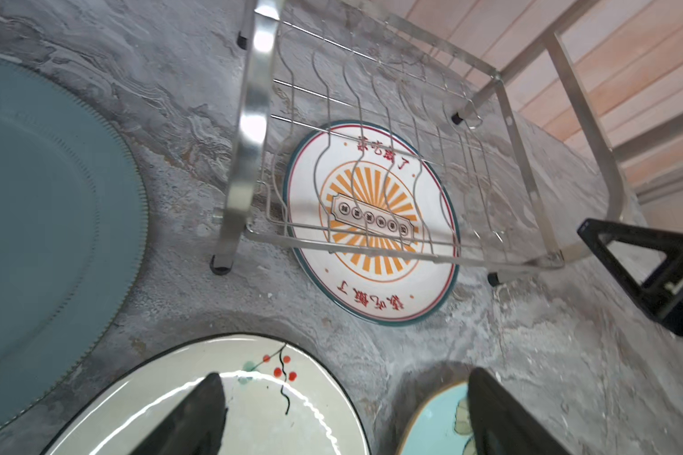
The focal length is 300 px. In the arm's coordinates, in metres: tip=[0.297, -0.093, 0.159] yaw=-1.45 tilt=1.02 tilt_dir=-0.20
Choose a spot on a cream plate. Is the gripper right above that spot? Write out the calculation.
Cream plate: at (249, 403)
Spot straight below the gripper: (254, 381)
Error right in the image: about -0.001 m
Error up in the image: about -0.011 m
Image right, in the arm's axes = (cos(yaw), sin(yaw)) = (cos(-1.45), sin(-1.45)) = (0.121, -0.993)
Image up, in the arm's axes = (-sin(yaw), cos(yaw)) = (0.993, 0.121)
Move = error right * image right + error up * image up = -0.001 * (0.121, -0.993) + (-0.011) * (0.993, 0.121) = (-0.011, 0.000) m
New position = tip + move = (0.297, -0.093) + (-0.011, 0.000) = (0.286, -0.093) m
Distance to move = sqrt((-0.011)^2 + 0.000^2) = 0.011 m
Lined up (within 0.02 m)? 0.011 < 0.02, so yes
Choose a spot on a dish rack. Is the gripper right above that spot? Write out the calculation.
Dish rack: at (249, 123)
Spot straight below the gripper: (254, 381)
Error right in the image: about -0.040 m
Error up in the image: about 0.092 m
Image right, in the arm's axes = (cos(yaw), sin(yaw)) = (cos(-1.45), sin(-1.45)) = (0.121, -0.993)
Image up, in the arm's axes = (-sin(yaw), cos(yaw)) = (0.993, 0.121)
Move = error right * image right + error up * image up = -0.040 * (0.121, -0.993) + 0.092 * (0.993, 0.121) = (0.087, 0.051) m
New position = tip + move = (0.297, -0.093) + (0.087, 0.051) = (0.384, -0.042) m
Distance to move = sqrt(0.087^2 + 0.051^2) = 0.101 m
Lined up (within 0.02 m)? 0.101 >= 0.02, so no
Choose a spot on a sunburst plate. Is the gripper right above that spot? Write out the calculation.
Sunburst plate: at (370, 220)
Spot straight below the gripper: (254, 381)
Error right in the image: about 0.101 m
Error up in the image: about 0.137 m
Image right, in the arm's axes = (cos(yaw), sin(yaw)) = (cos(-1.45), sin(-1.45)) = (0.121, -0.993)
Image up, in the arm's axes = (-sin(yaw), cos(yaw)) = (0.993, 0.121)
Move = error right * image right + error up * image up = 0.101 * (0.121, -0.993) + 0.137 * (0.993, 0.121) = (0.148, -0.084) m
New position = tip + move = (0.297, -0.093) + (0.148, -0.084) = (0.445, -0.177) m
Distance to move = sqrt(0.148^2 + (-0.084)^2) = 0.170 m
Lined up (within 0.02 m)? 0.170 >= 0.02, so no
